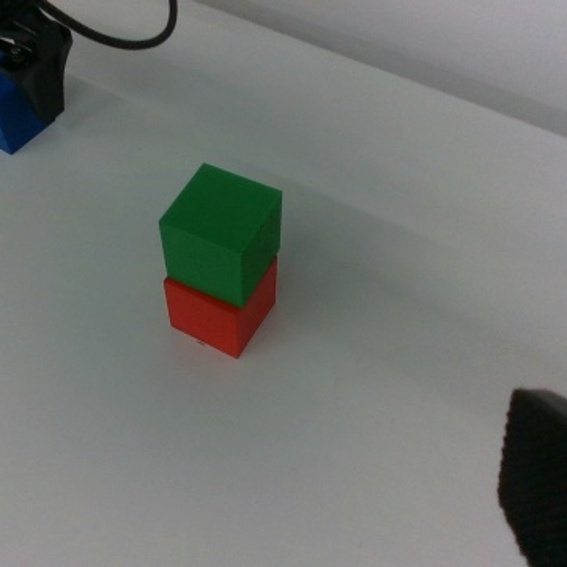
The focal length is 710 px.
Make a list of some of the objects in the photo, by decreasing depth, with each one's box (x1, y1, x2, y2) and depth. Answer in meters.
red cube: [164, 258, 277, 358]; 0.421 m
green cube: [159, 164, 282, 307]; 0.369 m

